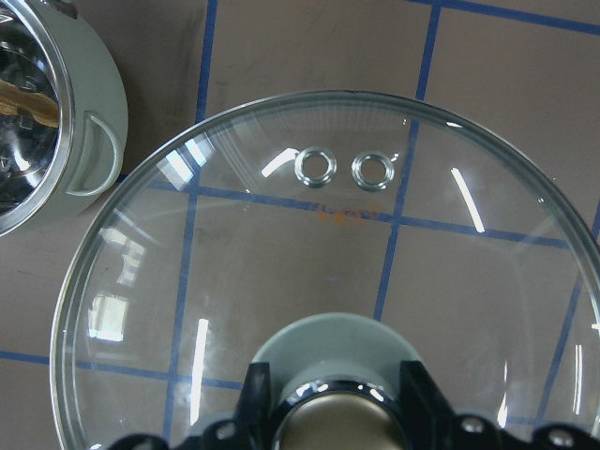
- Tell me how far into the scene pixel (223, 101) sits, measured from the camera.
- 47.4 cm, roughly.
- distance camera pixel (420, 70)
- Looks like 47.0 cm.
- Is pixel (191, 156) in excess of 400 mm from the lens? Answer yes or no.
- no
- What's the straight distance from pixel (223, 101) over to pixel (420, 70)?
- I get 21.7 cm.
